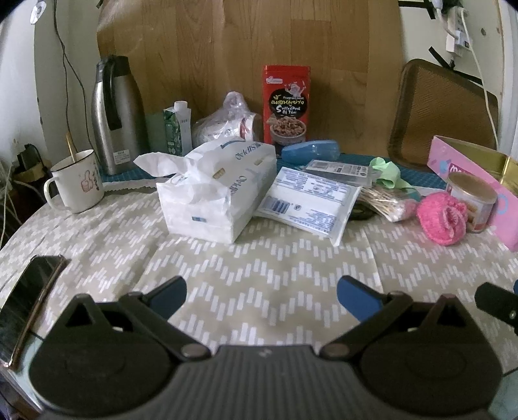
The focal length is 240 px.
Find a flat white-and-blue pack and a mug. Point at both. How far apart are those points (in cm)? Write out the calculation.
Flat white-and-blue pack: at (307, 200), depth ≈ 25.3 cm
Mug: at (77, 184), depth ≈ 28.8 cm
Offset across the image ≈ 33.7 cm
Depth offset = 28.8 - 25.3 = 3.5 cm
Straight-line distance = √(offset across the image² + depth offset²) = √(33.7² + 3.5²) = 33.9 cm
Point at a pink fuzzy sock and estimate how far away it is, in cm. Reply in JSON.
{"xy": [442, 218], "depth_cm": 20.1}
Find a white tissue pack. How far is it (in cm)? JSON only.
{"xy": [210, 190], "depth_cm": 21.2}
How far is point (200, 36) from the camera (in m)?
0.408
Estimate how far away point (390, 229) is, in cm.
24.9
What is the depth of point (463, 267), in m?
0.188
